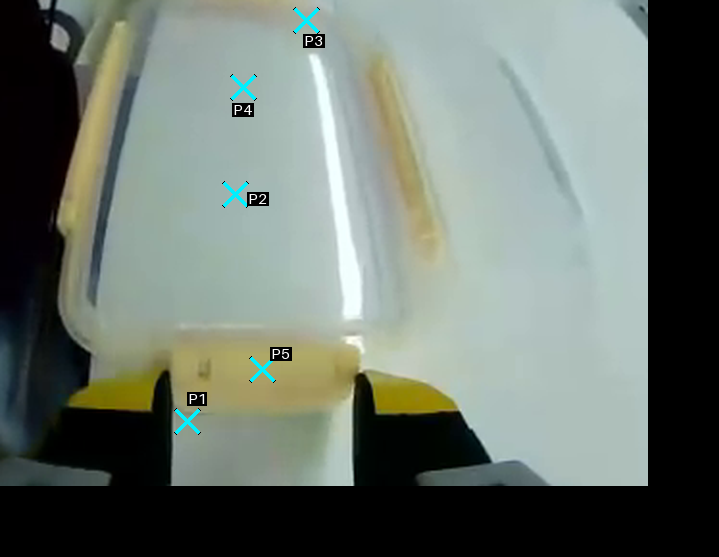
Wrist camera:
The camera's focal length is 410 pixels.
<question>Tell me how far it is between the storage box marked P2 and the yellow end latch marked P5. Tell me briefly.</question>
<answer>~2.9 in</answer>
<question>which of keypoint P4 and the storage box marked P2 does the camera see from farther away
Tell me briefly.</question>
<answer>Keypoint P4, by depth.</answer>
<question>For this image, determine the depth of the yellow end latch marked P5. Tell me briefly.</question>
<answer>The yellow end latch marked P5 sits about 5.2 in away.</answer>
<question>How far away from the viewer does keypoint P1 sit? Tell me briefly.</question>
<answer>4.9 in or so.</answer>
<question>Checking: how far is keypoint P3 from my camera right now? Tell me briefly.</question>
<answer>Somewhere near 9.4 in.</answer>
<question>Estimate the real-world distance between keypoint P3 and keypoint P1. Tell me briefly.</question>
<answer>Around 9.5 in, point to point.</answer>
